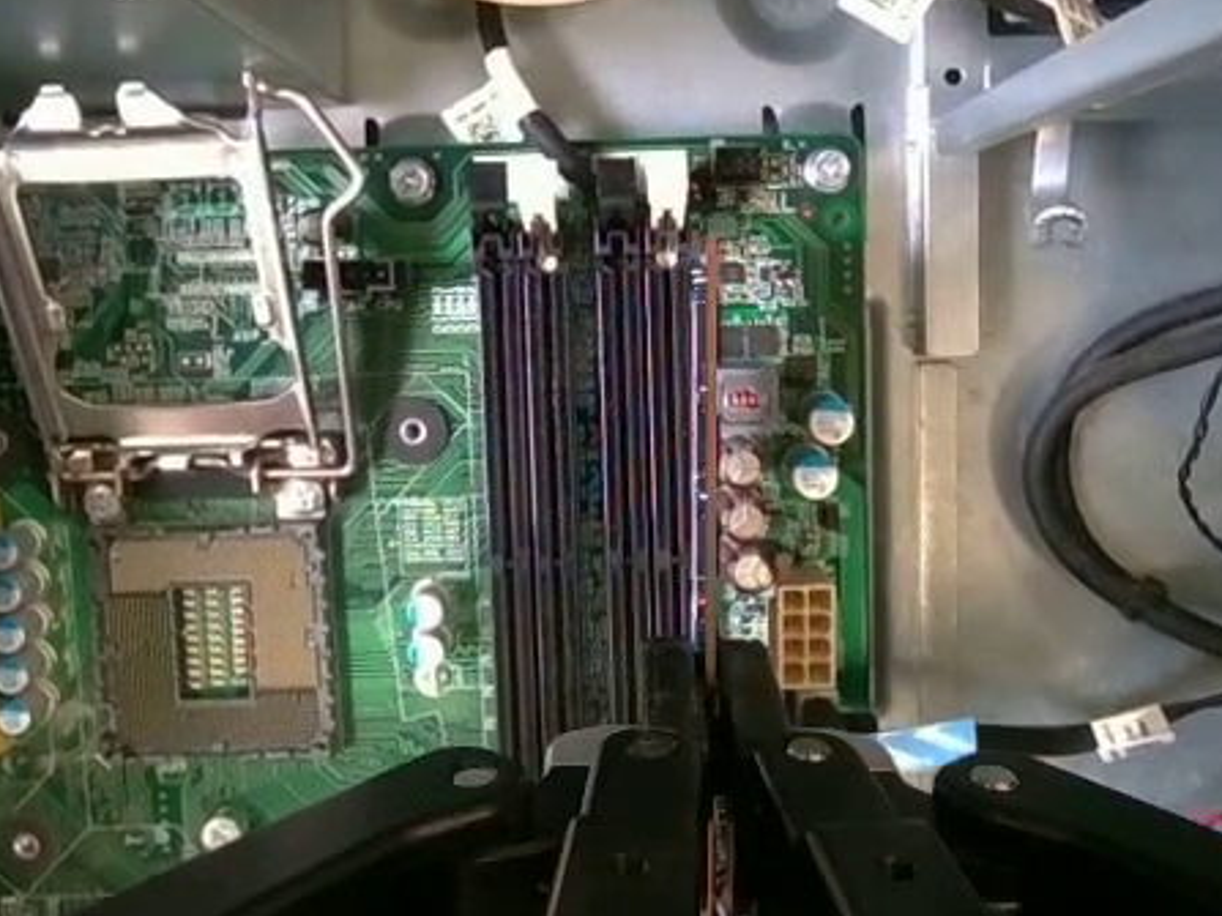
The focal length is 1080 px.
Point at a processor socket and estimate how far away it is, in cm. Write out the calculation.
Location: (206, 663)
Opposite edges: (105, 645), (324, 638)
Span in the image = sqrt((324 - 105)^2 + (645 - 638)^2) = 219 px
Physical span ≈ 3.9 cm
Distance = focal length * physical span / span in the image = 1080 * 3.9 / 219 = 19.2 cm
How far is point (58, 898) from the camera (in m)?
0.197
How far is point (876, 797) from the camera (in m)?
0.106
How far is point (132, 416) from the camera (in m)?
0.183
